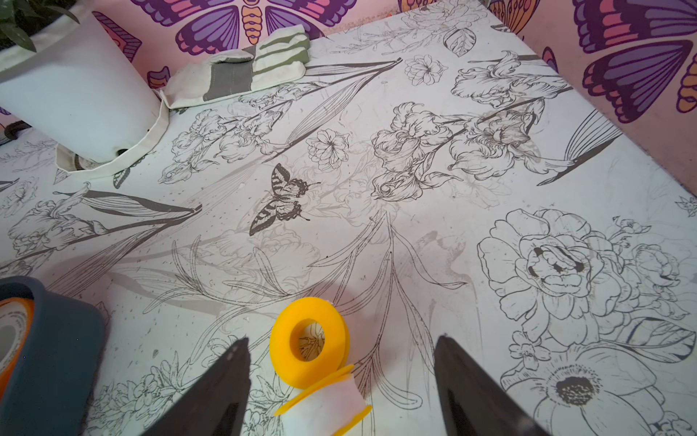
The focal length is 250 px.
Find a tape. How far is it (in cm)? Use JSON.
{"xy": [308, 311], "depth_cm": 19.3}
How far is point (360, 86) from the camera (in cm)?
34.8
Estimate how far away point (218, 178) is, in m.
0.310
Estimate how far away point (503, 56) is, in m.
0.329
